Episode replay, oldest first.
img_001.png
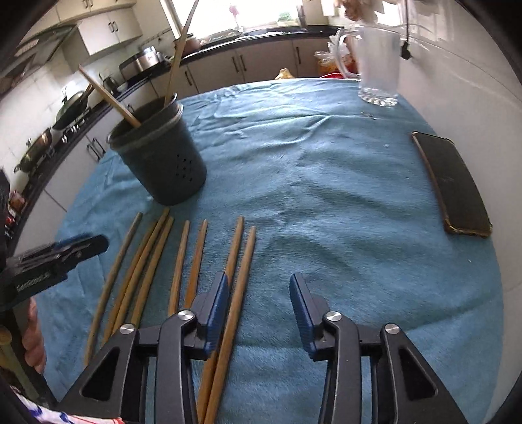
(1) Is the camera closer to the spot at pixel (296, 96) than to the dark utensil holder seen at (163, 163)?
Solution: No
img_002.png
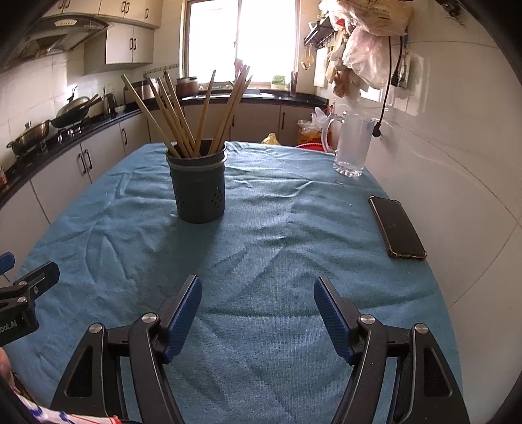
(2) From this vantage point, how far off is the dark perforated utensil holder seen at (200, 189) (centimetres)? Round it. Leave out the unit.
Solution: 25
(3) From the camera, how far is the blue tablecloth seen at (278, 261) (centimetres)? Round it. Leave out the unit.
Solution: 24
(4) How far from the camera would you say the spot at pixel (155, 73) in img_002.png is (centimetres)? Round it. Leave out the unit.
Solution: 146
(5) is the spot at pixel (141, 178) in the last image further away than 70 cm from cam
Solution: No
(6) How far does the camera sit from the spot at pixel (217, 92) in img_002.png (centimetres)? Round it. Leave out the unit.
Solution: 163
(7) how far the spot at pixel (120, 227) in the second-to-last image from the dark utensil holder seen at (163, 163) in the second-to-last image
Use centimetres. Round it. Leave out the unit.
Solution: 12
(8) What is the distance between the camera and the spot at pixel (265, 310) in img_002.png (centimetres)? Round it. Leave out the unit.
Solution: 19
